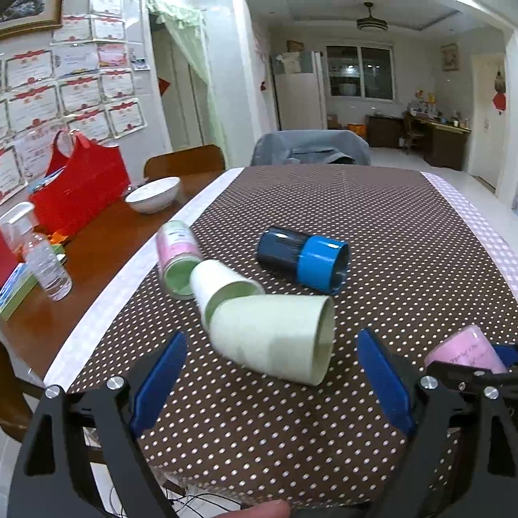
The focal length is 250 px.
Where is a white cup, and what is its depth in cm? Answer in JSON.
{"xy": [283, 337], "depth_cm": 18.1}
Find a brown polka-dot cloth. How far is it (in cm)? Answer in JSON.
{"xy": [247, 436], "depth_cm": 17.8}
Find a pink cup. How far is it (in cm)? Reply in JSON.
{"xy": [468, 348], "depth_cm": 12.5}
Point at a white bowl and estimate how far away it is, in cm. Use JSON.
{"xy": [150, 198], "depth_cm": 56.6}
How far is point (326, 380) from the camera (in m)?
0.218
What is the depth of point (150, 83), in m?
1.084
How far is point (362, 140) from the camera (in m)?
0.881
